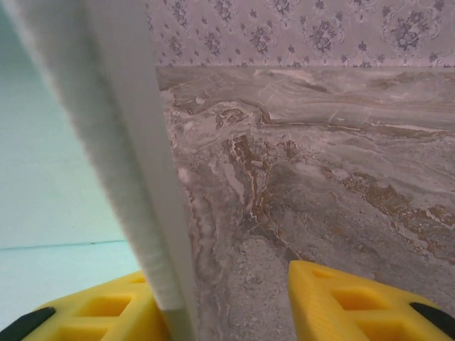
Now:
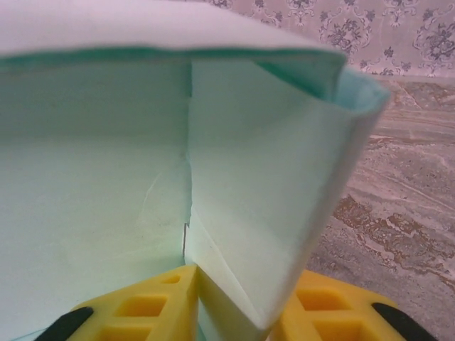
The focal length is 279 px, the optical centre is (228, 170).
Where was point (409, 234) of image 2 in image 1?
[449, 225]
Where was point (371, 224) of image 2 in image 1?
[408, 213]
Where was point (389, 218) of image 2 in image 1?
[429, 209]
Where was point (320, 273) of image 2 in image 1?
[347, 252]
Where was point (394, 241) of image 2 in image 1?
[430, 231]
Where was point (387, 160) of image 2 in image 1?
[439, 153]
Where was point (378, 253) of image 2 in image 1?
[410, 241]
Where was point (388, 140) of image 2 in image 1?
[445, 133]
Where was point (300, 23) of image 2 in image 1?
[360, 20]
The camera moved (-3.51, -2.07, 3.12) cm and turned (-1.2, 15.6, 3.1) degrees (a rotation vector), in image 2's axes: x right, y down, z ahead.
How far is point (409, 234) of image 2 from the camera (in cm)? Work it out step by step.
Match in image 1: (449, 225)
Lens distortion: small
With the camera's turn undone = (449, 225) rotated by (1.2, -15.6, -3.1) degrees = (347, 203)
Disparity in x = 347 - 409 = -62 px
Pixels from centre = 347 - 228 = 119 px
Depth = (focal length × move right - pixels from centre × move ahead) / disparity = (279 × (-3.51) - 119 × 3.12) / (-62) = (-979.29 - 371.28) / (-62) = -1350.57 / (-62) = 21.8 cm
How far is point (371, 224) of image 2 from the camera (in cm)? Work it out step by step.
Match in image 1: (408, 213)
Lens distortion: small
With the camera's turn undone = (408, 213) rotated by (1.2, -15.6, -3.1) degrees = (316, 196)
Disparity in x = 316 - 371 = -55 px
Pixels from centre = 316 - 228 = 88 px
Depth = (focal length × move right - pixels from centre × move ahead) / disparity = (279 × (-3.51) - 88 × 3.12) / (-55) = (-979.29 - 274.56) / (-55) = -1253.85 / (-55) = 22.8 cm
